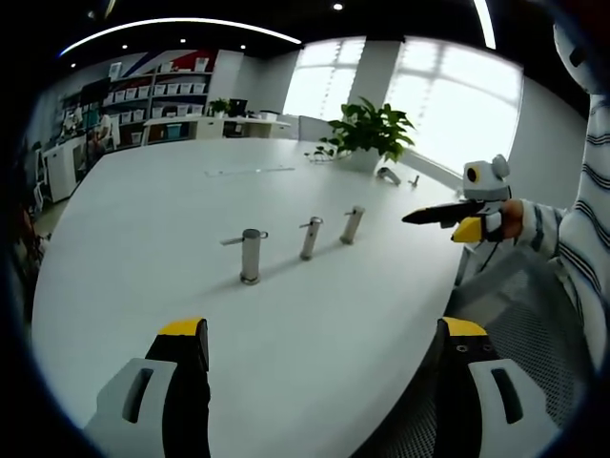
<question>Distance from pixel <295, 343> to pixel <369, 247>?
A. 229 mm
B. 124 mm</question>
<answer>A.</answer>
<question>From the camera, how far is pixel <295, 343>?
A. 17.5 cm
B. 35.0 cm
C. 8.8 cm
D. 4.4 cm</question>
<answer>A.</answer>
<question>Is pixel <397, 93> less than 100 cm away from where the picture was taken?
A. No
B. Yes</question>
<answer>A.</answer>
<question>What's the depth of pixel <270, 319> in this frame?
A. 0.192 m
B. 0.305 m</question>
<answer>A.</answer>
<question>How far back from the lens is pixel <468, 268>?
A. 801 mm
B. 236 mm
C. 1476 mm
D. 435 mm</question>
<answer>A.</answer>
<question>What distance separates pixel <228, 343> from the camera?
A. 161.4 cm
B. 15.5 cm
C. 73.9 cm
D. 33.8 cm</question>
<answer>B.</answer>
